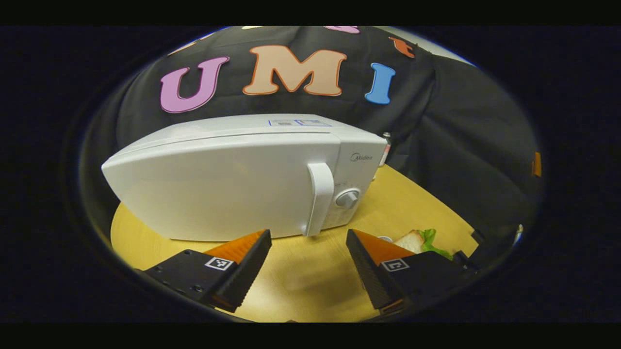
Taking depth into account, what's the distance between the microwave seen at (233, 179) and point (318, 290)?
[A] 5.4 in
[B] 9.2 in
[B]
need distance point (228, 160) to the table seen at (301, 281)
[A] 19.5 in
[B] 9.3 in
[C] 85.1 in
[D] 40.7 in
[B]
Tell me the distance between point (411, 128) and point (241, 79).
[A] 52.7 in
[B] 23.1 in
[C] 34.9 in
[C]
What depth would a depth sensor at the camera report for the microwave seen at (233, 179)?
[A] 10.7 in
[B] 6.5 in
[B]
Please compare point (241, 79) and the table seen at (301, 281) and say which is nearer to the camera.
[A] point (241, 79)
[B] the table seen at (301, 281)
[B]
